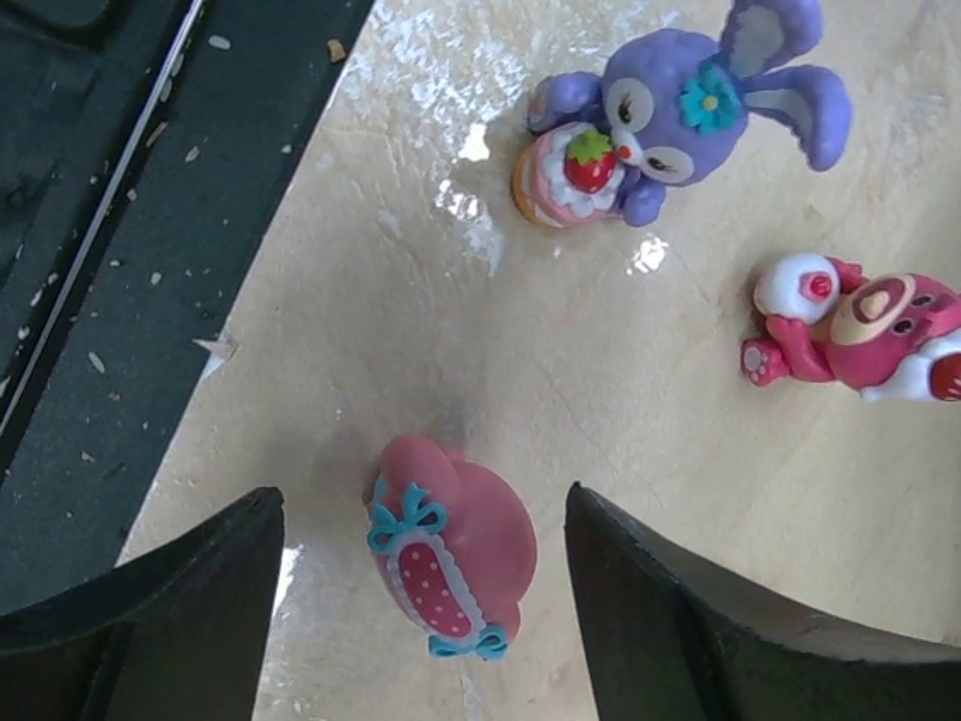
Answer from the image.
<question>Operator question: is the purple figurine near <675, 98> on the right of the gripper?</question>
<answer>Yep</answer>
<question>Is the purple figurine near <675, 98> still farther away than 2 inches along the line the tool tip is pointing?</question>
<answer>Yep</answer>
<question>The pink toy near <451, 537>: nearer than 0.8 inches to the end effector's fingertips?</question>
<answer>Yep</answer>
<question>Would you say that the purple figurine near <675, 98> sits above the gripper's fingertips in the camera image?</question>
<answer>Yep</answer>
